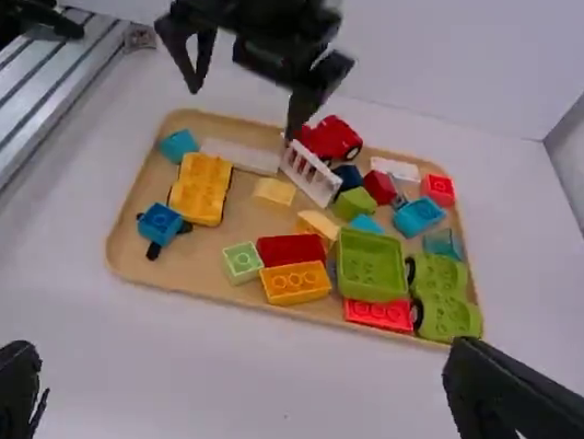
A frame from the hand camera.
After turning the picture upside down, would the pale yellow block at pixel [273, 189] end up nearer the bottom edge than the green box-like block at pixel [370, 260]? yes
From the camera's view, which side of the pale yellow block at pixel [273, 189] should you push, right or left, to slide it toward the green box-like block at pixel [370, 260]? left
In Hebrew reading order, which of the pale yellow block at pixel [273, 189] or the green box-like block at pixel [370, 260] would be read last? the pale yellow block
